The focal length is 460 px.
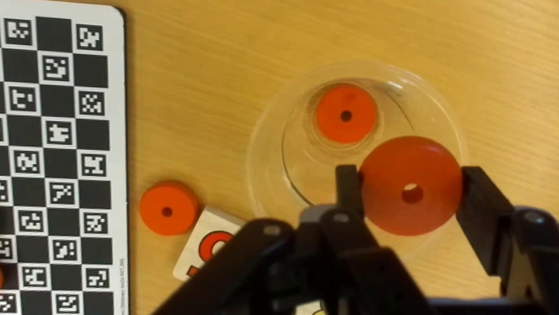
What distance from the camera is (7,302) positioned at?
33.5cm

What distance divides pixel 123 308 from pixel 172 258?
0.048 m

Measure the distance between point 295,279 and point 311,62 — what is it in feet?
0.633

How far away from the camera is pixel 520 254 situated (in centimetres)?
10.6

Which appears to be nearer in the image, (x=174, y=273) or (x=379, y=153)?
(x=379, y=153)

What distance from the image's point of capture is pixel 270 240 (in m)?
0.115

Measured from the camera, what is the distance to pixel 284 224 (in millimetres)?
123

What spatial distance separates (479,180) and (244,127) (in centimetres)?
18.1

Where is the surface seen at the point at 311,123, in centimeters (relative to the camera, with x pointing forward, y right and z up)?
(29.9, 2.1, 2.2)

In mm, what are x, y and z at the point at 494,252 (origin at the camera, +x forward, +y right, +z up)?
(132, 63, -28)

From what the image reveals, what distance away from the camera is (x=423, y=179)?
6.11 inches

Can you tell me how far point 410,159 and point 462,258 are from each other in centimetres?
20.0

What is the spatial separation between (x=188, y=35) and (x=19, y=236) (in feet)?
0.561

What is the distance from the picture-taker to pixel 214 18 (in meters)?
0.285

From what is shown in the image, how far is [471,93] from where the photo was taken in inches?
11.28

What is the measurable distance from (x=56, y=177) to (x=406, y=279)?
0.897 feet

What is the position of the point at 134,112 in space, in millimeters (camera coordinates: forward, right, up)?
(305, -91, 29)

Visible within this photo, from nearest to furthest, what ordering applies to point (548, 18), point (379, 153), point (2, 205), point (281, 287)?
point (281, 287), point (379, 153), point (548, 18), point (2, 205)

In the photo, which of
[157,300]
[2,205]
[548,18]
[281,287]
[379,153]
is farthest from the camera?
[157,300]

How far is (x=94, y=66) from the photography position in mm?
290

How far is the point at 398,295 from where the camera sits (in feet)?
0.290

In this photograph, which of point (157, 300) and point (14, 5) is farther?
point (157, 300)

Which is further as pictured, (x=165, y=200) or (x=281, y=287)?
(x=165, y=200)
